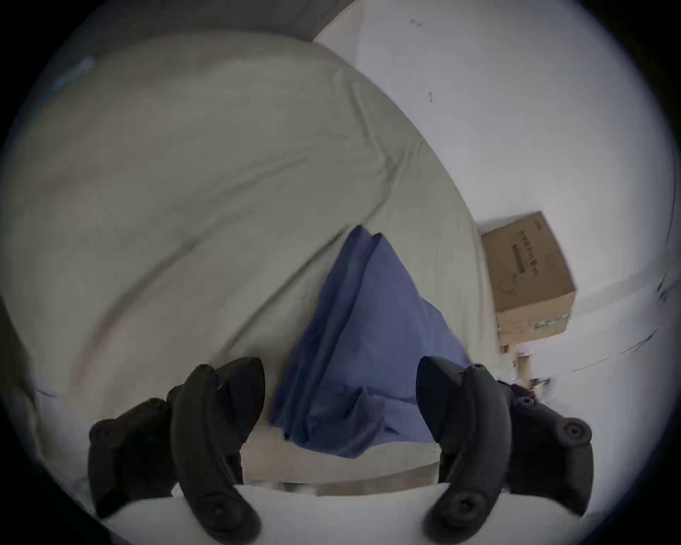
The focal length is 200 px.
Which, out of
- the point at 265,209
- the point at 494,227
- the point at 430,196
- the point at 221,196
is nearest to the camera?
the point at 221,196

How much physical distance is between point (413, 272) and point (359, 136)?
0.233m

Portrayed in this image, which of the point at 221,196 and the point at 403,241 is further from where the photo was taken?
the point at 403,241

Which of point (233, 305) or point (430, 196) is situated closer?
point (233, 305)

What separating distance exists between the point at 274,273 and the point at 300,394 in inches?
3.15

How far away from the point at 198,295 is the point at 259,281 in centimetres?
3.8

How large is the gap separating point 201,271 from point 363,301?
112mm

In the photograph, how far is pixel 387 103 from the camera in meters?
0.578

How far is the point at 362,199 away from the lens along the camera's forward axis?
0.223m

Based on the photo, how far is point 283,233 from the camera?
14.0 centimetres

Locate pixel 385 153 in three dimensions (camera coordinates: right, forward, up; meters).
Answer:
(0.083, 0.328, 0.223)

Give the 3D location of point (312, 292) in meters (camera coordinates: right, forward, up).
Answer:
(-0.020, 0.143, -0.014)

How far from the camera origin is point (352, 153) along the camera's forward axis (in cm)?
24.5

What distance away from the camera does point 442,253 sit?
36.5cm

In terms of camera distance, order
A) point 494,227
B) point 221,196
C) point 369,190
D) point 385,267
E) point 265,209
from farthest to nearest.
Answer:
point 494,227, point 369,190, point 385,267, point 265,209, point 221,196

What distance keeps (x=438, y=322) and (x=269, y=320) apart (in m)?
0.236

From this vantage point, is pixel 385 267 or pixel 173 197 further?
pixel 385 267

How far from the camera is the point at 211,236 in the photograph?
10.4 centimetres

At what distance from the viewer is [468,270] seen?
19.96 inches

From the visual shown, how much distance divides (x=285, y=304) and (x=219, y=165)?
0.113 metres

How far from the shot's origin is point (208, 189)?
109mm

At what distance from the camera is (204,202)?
105mm

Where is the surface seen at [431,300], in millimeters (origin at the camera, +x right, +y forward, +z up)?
(130, 272, -39)
